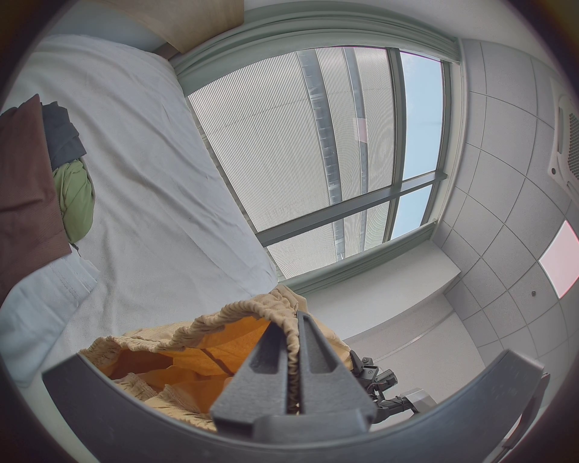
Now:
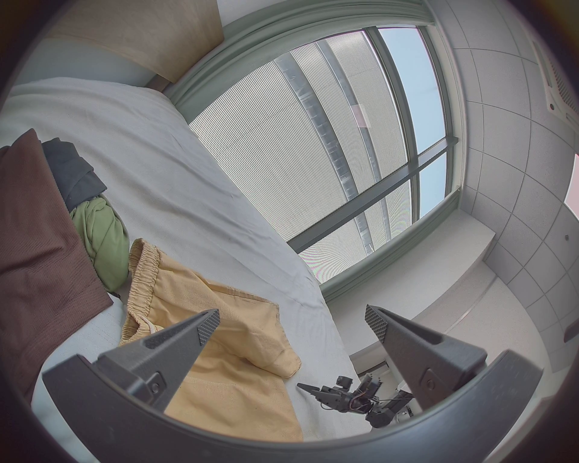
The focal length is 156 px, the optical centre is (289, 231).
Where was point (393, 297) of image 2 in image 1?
[350, 307]
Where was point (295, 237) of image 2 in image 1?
[270, 229]
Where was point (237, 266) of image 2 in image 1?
[192, 245]
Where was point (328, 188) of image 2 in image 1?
[314, 190]
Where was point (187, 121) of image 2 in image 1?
[185, 93]
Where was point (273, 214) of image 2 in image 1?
[251, 202]
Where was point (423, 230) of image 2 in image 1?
[392, 251]
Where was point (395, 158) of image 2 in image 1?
[382, 177]
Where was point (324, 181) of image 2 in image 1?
[308, 182]
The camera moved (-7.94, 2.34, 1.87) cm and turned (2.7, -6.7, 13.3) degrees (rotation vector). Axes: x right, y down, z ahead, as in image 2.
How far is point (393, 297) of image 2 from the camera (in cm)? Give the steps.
Same point in image 1: (350, 307)
Lens distortion: too large to triangulate
Estimated depth ≈ 168.8 cm
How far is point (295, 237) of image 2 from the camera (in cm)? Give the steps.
Same point in image 1: (270, 229)
Lens distortion: small
Without the rotation = (270, 229) rotated by (-2.7, 6.7, -13.3) degrees = (289, 239)
Disparity in x = 289 − 295 = -6 px, too small to triangulate
Estimated depth ≈ 159.5 cm
